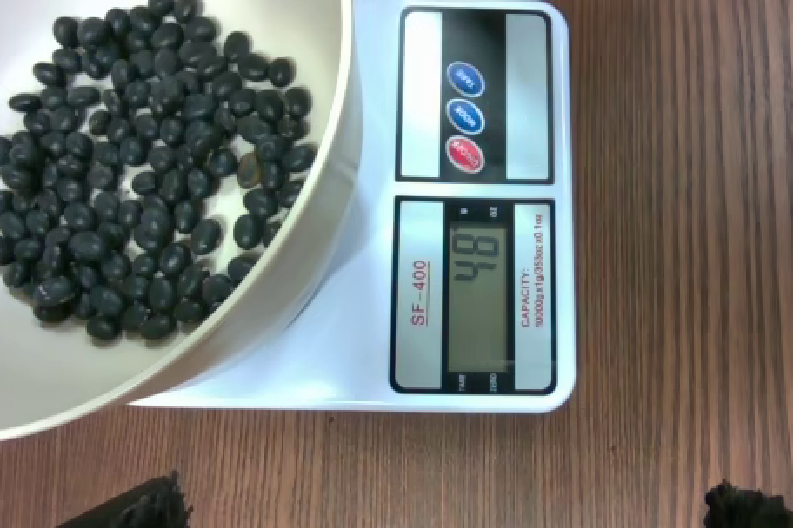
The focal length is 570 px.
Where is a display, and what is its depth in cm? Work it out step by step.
Pixel: (479, 240)
Edges: (478, 223), (478, 372)
Apparent size = 372 - 223 = 149 px
True size ≈ 5.2 cm
Distance = focal length · true size / apparent size = 570 · 5.2 / 149 = 19.9 cm
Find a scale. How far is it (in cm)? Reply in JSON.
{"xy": [432, 330], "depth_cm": 19.1}
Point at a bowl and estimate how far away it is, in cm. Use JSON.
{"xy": [6, 376], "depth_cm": 15.9}
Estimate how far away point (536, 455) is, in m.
0.202
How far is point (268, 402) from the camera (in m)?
0.190
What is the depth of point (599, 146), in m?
0.217
